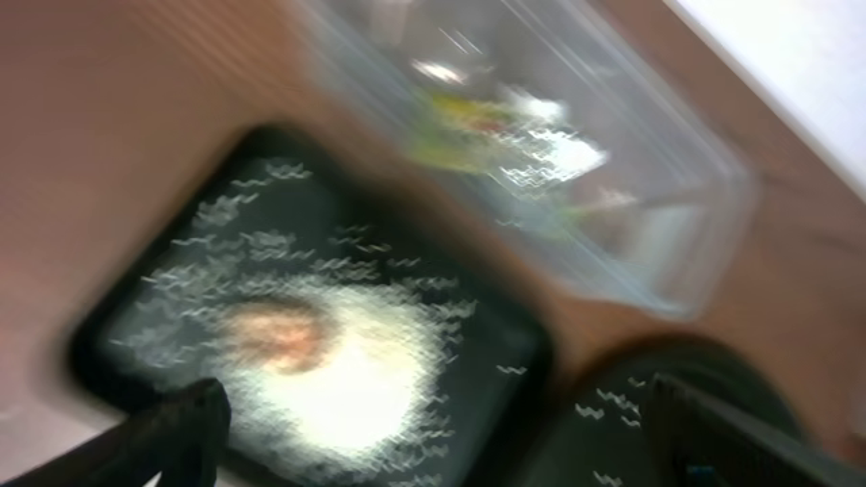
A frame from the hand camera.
1. Along the approach direction, how far must the gripper still advance to reach the black tray at (280, 194)? (Unit: cm) Leave out the unit.
21.8
2. What direction, left or right, puts the gripper in line with the black tray at (280, 194)?
left
